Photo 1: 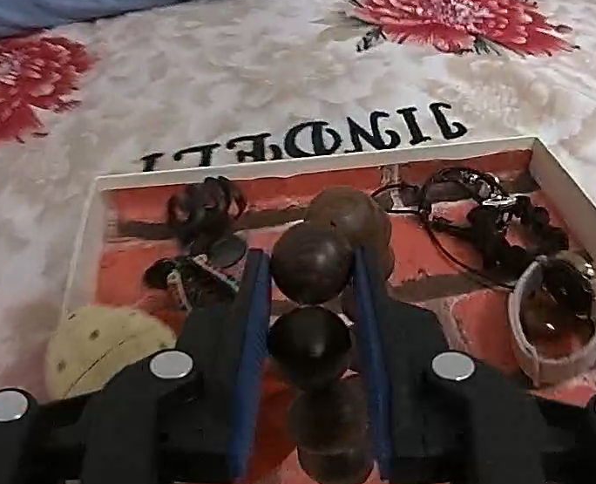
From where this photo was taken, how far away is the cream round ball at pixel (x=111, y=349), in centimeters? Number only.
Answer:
20.9
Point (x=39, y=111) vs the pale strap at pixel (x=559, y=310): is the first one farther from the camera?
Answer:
Yes.
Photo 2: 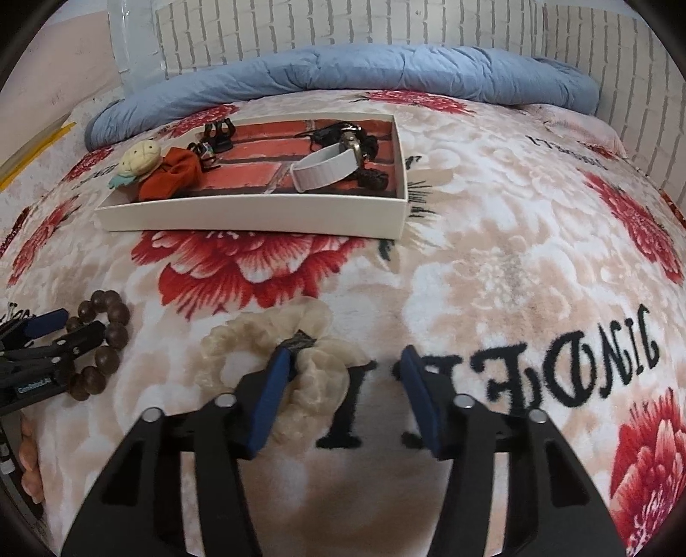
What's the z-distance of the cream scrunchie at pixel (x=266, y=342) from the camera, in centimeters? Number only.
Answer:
12.6
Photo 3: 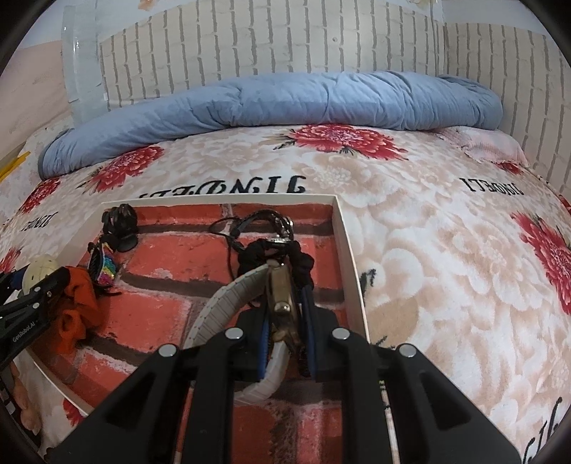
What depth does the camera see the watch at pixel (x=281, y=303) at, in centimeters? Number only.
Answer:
9.1
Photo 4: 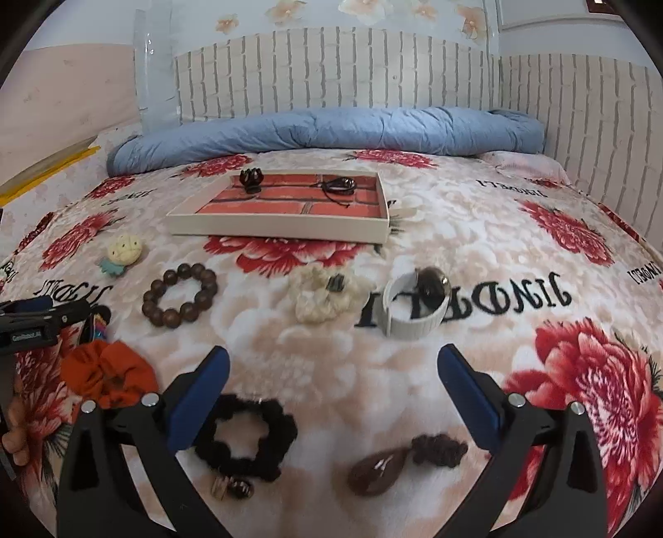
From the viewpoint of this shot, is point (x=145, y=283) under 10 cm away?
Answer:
No.
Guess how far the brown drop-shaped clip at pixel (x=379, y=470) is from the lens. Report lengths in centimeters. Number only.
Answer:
10.9
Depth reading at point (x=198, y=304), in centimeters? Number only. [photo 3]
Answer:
16.5
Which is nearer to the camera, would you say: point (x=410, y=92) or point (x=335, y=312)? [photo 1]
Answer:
point (x=335, y=312)
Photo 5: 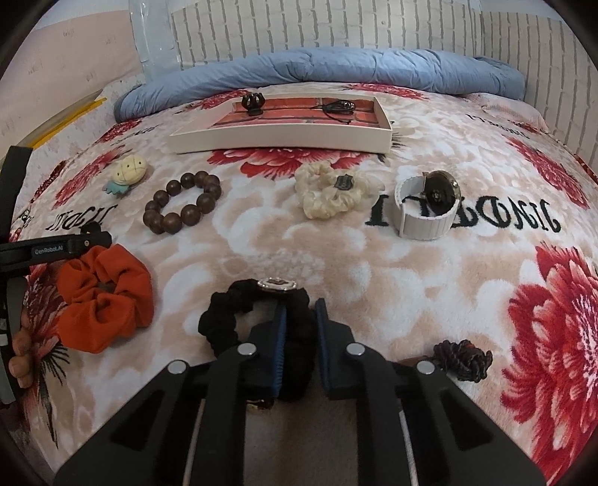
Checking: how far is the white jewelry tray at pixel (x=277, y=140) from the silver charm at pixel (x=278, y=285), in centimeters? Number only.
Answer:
22.8
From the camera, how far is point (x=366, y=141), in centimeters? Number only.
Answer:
25.7
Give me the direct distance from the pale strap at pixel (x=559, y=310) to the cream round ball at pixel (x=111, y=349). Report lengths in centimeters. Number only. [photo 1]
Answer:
24.9
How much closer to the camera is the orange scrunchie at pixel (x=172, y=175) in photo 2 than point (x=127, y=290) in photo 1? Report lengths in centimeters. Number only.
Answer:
11.4
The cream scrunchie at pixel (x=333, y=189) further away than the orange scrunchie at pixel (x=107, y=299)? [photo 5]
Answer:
Yes.
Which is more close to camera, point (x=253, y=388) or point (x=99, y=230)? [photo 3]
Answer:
point (x=253, y=388)
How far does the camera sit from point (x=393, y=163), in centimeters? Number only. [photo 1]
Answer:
37.9
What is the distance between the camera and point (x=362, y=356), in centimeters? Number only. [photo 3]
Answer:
6.2
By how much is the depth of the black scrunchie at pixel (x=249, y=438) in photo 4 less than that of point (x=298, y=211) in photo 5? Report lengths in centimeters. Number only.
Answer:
6.9
